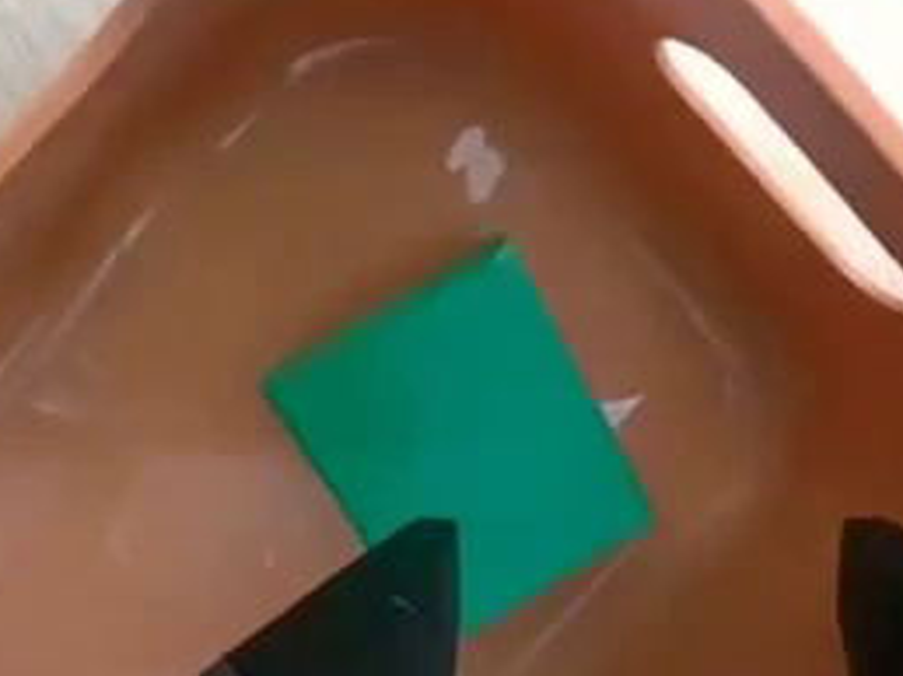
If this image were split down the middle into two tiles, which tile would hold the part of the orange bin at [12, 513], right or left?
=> left
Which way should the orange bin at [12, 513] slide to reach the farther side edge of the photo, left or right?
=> right
